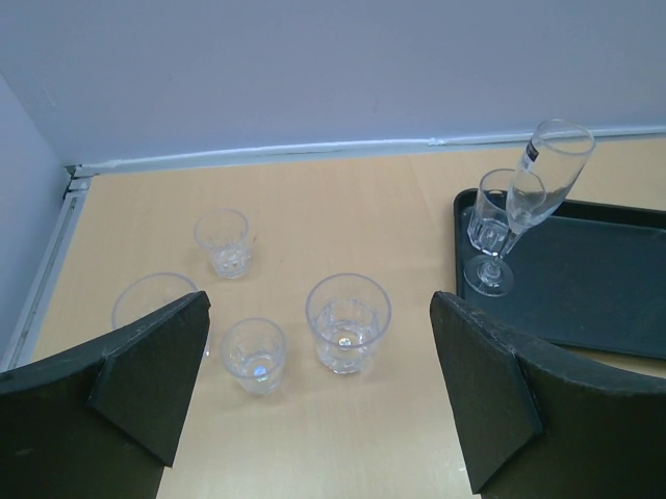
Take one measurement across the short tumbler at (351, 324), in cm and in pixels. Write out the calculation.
True size ≈ 10.2 cm
Edges: (338, 275), (364, 367)
Size in pixels = √((364 − 338)² + (367 − 275)²) = 96 px
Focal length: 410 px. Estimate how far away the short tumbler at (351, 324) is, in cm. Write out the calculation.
Distance = focal length × true size / size in pixels = 410 × 10.2 / 96 = 43.6 cm
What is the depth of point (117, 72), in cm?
55.9
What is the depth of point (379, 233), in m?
0.57
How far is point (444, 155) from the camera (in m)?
0.68
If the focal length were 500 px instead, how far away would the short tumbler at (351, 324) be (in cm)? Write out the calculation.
Distance = focal length × true size / size in pixels = 500 × 10.2 / 96 = 53.1 cm
